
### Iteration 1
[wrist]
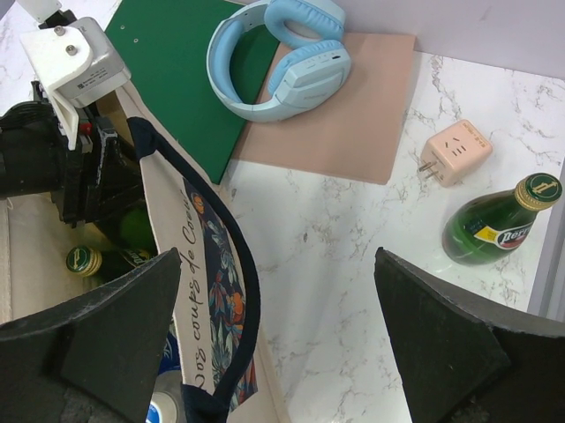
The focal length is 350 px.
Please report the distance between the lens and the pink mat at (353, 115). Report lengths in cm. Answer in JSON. {"answer_cm": 51.0}

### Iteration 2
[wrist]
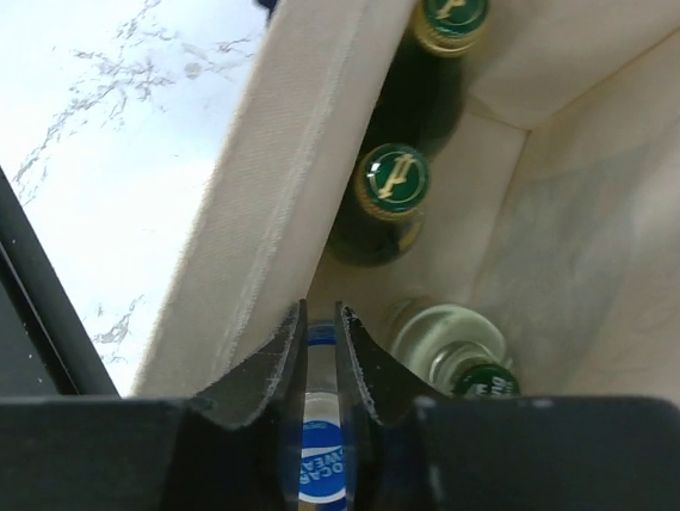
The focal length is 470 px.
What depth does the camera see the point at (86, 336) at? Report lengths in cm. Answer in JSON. {"answer_cm": 35.6}
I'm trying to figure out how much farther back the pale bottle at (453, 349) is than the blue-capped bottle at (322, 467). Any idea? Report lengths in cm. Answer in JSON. {"answer_cm": 6.9}
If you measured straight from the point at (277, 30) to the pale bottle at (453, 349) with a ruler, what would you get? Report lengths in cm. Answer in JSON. {"answer_cm": 15.9}

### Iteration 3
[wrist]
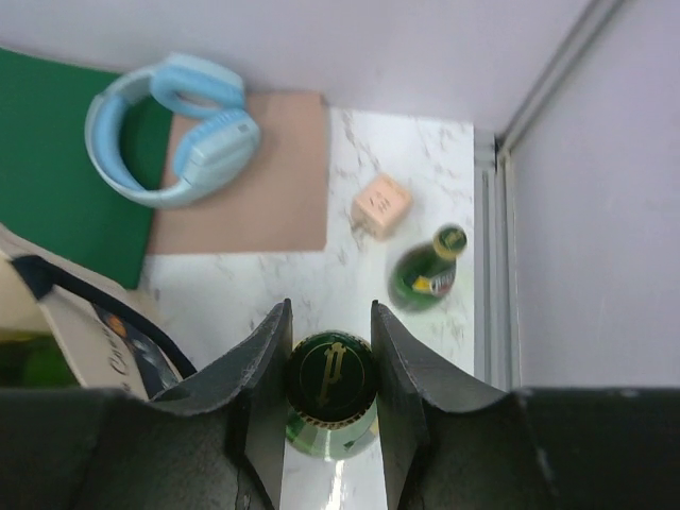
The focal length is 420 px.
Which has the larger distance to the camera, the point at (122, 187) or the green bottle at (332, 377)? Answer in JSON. {"answer": "point at (122, 187)"}
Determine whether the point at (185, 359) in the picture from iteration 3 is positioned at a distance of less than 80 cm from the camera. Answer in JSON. {"answer": true}
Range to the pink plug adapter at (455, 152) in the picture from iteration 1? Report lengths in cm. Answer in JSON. {"answer_cm": 41.6}
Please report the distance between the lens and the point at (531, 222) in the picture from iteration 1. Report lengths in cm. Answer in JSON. {"answer_cm": 30.0}
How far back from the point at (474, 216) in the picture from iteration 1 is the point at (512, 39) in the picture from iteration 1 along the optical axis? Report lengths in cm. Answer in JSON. {"answer_cm": 12.0}
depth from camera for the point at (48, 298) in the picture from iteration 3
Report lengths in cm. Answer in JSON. {"answer_cm": 26.0}
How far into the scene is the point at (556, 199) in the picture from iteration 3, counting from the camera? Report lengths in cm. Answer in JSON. {"answer_cm": 51.0}
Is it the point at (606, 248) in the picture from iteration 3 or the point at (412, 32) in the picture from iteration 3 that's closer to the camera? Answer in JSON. {"answer": "point at (606, 248) in the picture from iteration 3"}
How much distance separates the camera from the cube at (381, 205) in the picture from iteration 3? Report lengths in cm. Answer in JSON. {"answer_cm": 51.4}
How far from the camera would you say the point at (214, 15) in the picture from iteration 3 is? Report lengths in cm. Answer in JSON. {"answer_cm": 49.6}
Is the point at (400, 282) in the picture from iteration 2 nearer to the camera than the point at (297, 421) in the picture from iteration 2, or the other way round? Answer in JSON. {"answer": "point at (297, 421) in the picture from iteration 2"}
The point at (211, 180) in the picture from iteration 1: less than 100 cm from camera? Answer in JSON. {"answer": true}
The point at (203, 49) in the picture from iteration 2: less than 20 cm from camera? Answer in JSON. {"answer": false}
